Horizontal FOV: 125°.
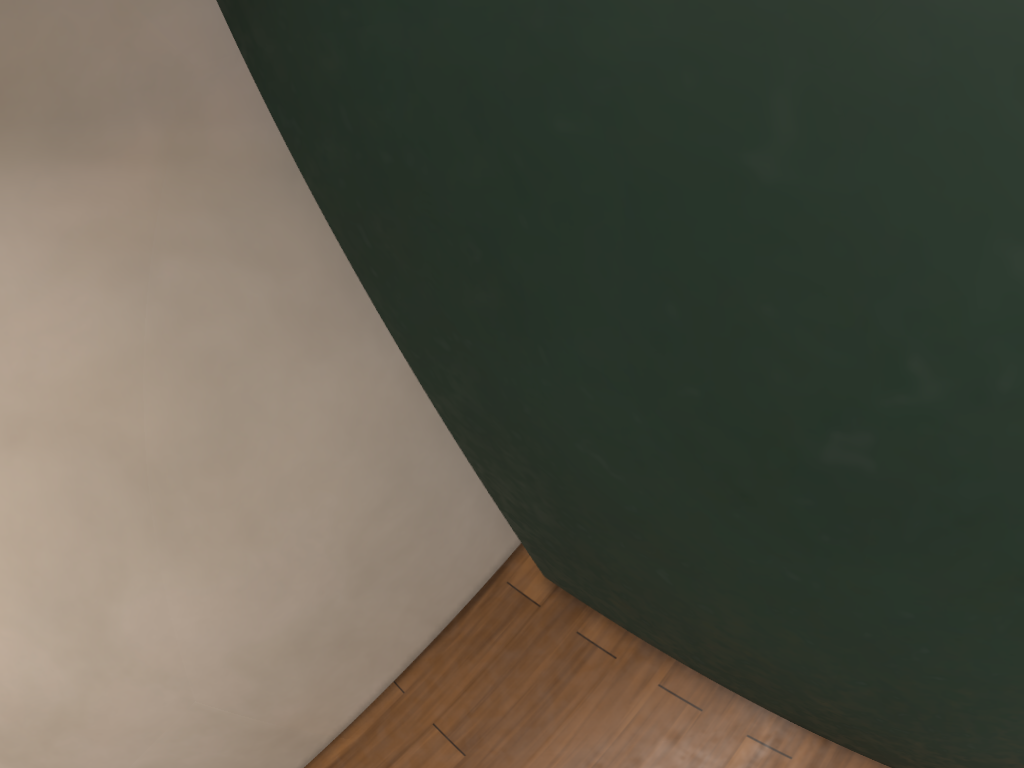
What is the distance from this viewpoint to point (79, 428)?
462 mm

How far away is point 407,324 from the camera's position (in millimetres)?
594

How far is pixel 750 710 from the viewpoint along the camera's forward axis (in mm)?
800

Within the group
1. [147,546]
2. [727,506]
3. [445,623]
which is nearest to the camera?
[727,506]

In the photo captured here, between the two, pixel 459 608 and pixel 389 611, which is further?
pixel 459 608

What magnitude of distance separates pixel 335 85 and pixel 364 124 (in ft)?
0.16

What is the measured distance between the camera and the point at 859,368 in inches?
7.81

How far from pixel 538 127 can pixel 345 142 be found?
238 millimetres

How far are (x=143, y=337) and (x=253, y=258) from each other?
0.20 m

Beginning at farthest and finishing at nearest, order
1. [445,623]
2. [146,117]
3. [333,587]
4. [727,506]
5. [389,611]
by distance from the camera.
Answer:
[445,623] → [389,611] → [333,587] → [146,117] → [727,506]

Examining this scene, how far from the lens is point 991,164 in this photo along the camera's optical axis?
0.09m

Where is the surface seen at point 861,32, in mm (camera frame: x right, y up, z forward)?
(124, 125, 100)

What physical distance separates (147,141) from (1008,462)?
877 millimetres

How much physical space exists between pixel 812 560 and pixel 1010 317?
0.943 ft

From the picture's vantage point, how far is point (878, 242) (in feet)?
0.50

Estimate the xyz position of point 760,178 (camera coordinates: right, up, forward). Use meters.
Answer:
(0.111, 0.092, 0.175)

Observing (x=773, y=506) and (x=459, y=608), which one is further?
(x=459, y=608)

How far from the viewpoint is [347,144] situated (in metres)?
0.38

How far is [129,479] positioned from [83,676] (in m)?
0.46

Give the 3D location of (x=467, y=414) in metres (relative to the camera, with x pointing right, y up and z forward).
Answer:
(-0.065, -0.044, 0.678)

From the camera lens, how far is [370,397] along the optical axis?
2.722ft

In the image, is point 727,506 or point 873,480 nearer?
point 873,480

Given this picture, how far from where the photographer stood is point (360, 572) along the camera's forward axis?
92.8 centimetres
